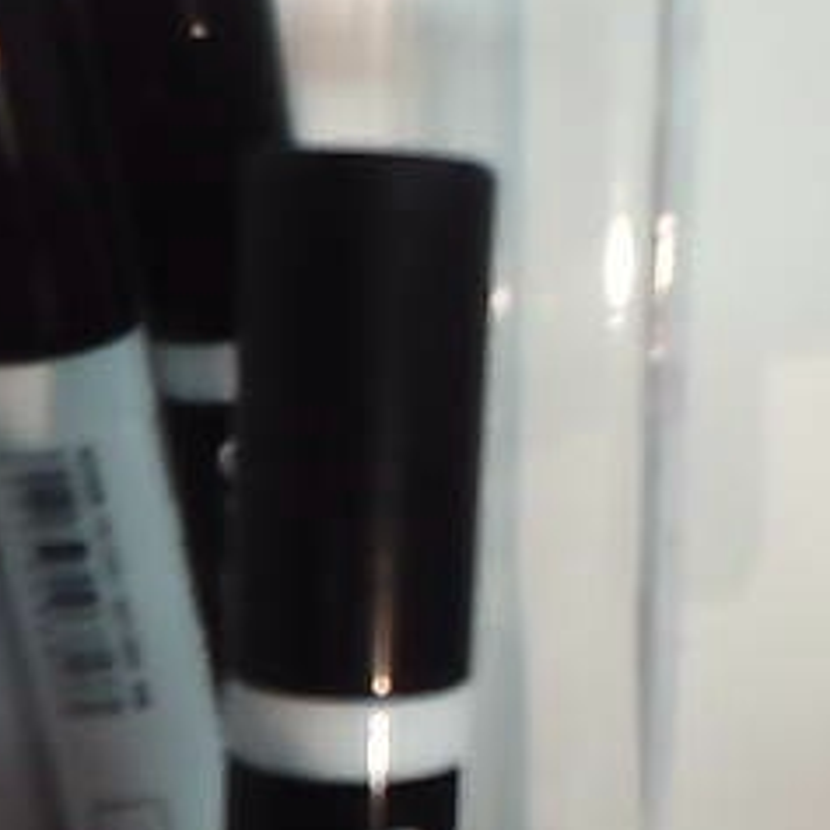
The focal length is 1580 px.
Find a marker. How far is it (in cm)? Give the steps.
Location: (358, 243)
Edge pixels: (224, 717), (469, 726)
Apparent size = sqrt((469 - 224)^2 + (726 - 717)^2) = 245 px
Physical size ≈ 1.3 cm
Depth = focal length * physical size / apparent size = 1580 * 1.3 / 245 = 8.4 cm
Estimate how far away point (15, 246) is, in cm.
11.9
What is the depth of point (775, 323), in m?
0.186
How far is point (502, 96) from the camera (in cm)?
15.9
